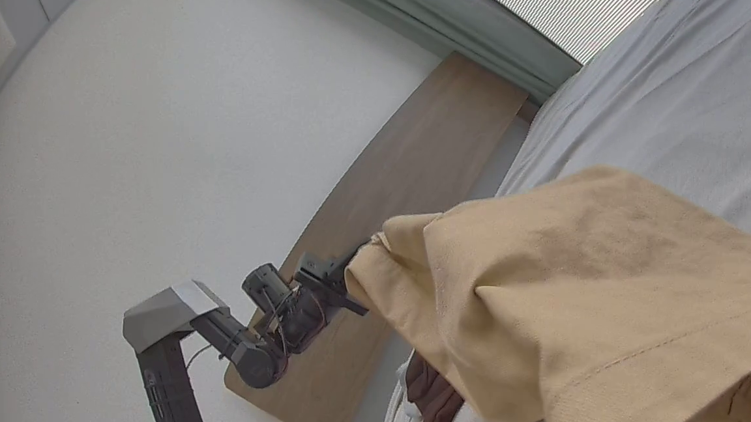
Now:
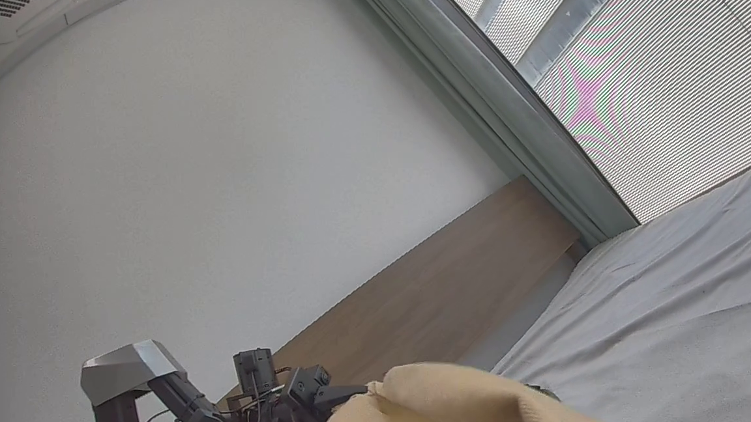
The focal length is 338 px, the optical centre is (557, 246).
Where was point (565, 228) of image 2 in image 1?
[511, 90]
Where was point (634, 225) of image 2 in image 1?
[578, 68]
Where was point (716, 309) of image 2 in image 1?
[648, 92]
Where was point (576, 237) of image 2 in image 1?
[524, 97]
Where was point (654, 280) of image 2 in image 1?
[596, 99]
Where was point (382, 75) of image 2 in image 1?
[284, 2]
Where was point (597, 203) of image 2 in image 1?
[537, 58]
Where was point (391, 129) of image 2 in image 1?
[308, 49]
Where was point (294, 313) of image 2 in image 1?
[272, 250]
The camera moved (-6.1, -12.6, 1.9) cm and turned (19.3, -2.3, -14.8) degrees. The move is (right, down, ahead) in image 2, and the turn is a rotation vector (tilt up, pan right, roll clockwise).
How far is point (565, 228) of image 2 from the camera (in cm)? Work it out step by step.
In image 1: (511, 90)
Lens distortion: too large to triangulate
Depth: about 152.5 cm
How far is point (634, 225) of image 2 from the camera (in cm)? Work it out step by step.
In image 1: (578, 68)
Lens distortion: too large to triangulate
Depth: about 141.5 cm
